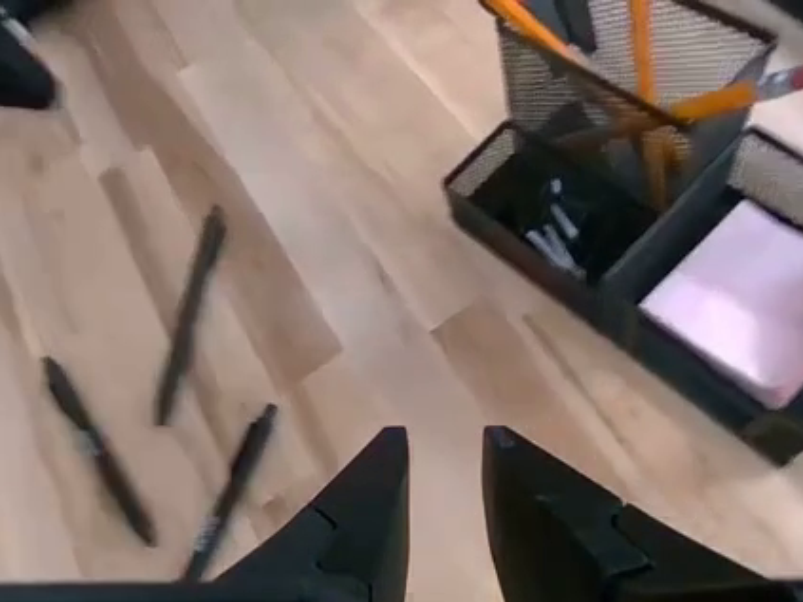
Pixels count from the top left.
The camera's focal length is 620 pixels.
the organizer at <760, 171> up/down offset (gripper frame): Up: 3.0 centimeters
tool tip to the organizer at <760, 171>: 26.3 centimeters
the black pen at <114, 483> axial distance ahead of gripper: 19.1 centimeters
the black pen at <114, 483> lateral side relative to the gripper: Left
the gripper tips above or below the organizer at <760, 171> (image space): Below
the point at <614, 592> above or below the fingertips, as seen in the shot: Below
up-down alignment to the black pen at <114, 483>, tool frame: Down: 13.4 centimeters
